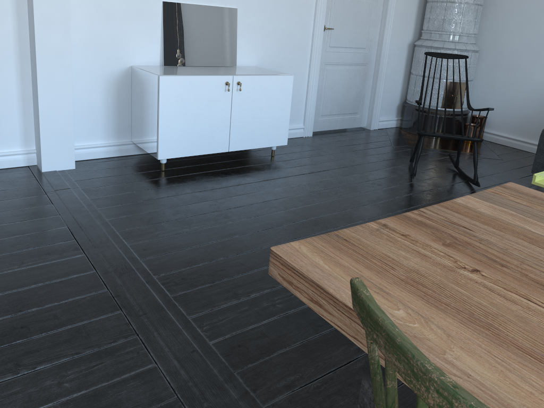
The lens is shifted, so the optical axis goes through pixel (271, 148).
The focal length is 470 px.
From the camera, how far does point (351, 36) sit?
5082 millimetres

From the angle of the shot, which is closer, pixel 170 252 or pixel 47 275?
pixel 47 275

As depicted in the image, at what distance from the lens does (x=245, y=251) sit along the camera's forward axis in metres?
2.45

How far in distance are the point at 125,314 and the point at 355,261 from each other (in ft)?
4.10

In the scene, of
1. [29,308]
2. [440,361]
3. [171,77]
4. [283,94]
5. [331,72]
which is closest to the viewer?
[440,361]

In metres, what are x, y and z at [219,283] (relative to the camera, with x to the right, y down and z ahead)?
(-0.24, 0.62, 2.14)

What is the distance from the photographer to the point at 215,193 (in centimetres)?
320

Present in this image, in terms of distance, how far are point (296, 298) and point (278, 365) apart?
0.43m

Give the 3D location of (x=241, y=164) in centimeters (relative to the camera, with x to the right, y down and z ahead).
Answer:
(-25, 14, 386)

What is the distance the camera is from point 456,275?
952 millimetres

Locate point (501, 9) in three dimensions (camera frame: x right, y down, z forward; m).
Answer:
(2.58, -1.55, 5.25)

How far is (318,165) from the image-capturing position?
158 inches

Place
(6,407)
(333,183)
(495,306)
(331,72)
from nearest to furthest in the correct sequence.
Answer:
(495,306) → (6,407) → (333,183) → (331,72)

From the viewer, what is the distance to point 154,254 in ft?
7.69

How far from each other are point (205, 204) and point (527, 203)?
6.57 ft

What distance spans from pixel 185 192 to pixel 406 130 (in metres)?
3.32

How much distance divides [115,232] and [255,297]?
92 cm

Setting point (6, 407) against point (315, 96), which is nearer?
point (6, 407)

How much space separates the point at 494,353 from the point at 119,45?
11.2 feet

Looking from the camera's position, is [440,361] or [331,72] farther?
[331,72]

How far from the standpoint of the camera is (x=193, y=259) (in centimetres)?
233

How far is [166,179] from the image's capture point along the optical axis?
3.39 m

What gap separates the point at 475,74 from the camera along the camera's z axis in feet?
18.3
